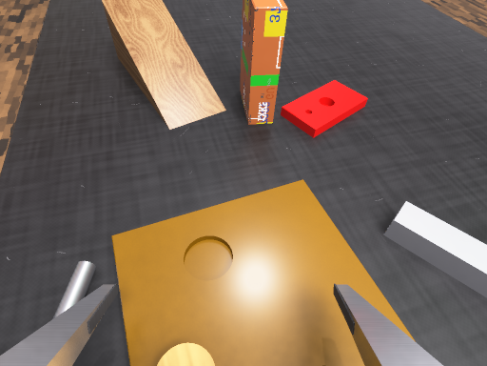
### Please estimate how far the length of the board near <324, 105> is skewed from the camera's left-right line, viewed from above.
approx. 40 deg

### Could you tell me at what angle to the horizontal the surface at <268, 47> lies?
approx. 90 deg

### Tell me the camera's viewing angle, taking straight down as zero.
approx. 41 deg

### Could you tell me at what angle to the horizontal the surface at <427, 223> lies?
approx. 0 deg

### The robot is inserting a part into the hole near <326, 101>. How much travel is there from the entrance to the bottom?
approx. 0.8 cm

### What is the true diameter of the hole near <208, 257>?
approx. 2.9 cm

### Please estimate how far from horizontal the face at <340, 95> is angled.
approx. 0 deg

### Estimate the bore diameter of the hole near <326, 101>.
approx. 1.5 cm

